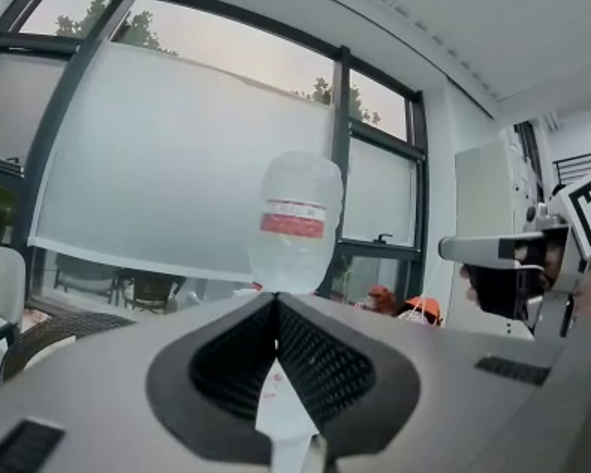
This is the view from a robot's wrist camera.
Taking depth into account, what's the distance between pixel (x=308, y=101) and pixel (x=114, y=129)? Give it in centimetres.
Answer: About 124.8 centimetres, straight-line.
Please tell me the depth of pixel (x=139, y=121) as seen from the camera. Give it in centimetres.
Answer: About 95.3 centimetres.
Depth estimate for pixel (x=352, y=234), please. Give it in centimetres.
Answer: Maybe 152.2 centimetres.
What distance separates pixel (x=139, y=121) from pixel (x=352, y=234)? Give it in centimetres.
Answer: Around 148.1 centimetres, point to point.
